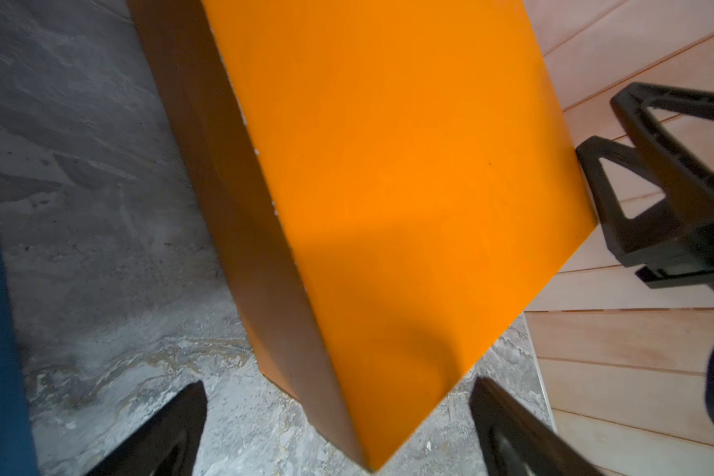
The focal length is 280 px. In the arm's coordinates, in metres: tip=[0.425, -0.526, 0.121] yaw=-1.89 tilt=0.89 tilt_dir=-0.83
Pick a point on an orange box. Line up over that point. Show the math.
Orange box: at (377, 149)
Spot straight below the gripper: (339, 391)
Offset right in the image ≈ 0.001 m
Offset up in the image ≈ 0.076 m
Image right, in the arm's axes = (cos(yaw), sin(yaw)) = (cos(-1.89), sin(-1.89)) = (-0.314, -0.949)
Image up, in the arm's axes = (-sin(yaw), cos(yaw)) = (0.949, -0.314)
Move = offset right × image right + offset up × image up = 0.001 × (-0.314, -0.949) + 0.076 × (0.949, -0.314) = (0.072, -0.025) m
New position = tip + move = (0.425, -0.526) + (0.072, -0.025) = (0.497, -0.551) m
Distance to move = √(0.072² + (-0.025)²) = 0.076 m
Lined up to begin with (within 0.02 m)? 0.076 ≥ 0.02, so no
